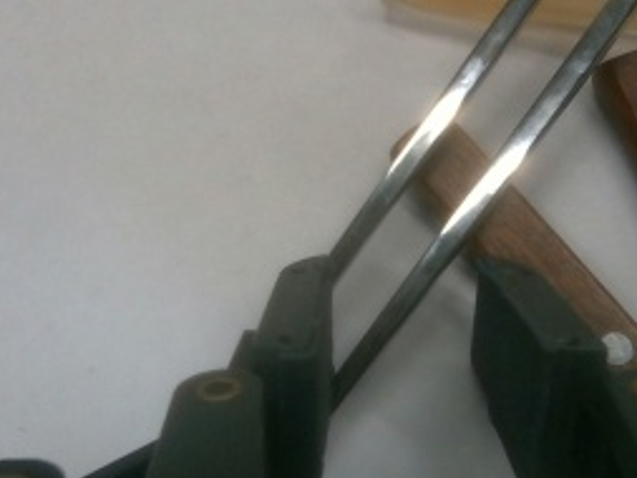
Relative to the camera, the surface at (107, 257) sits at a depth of 5.2 in.
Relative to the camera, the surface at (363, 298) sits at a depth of 4.6 in.
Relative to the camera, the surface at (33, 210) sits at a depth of 5.5 in.
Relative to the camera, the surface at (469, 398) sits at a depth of 4.2 in.
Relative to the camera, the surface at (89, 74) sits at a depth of 6.1 in.
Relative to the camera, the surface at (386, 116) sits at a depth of 5.3 in.
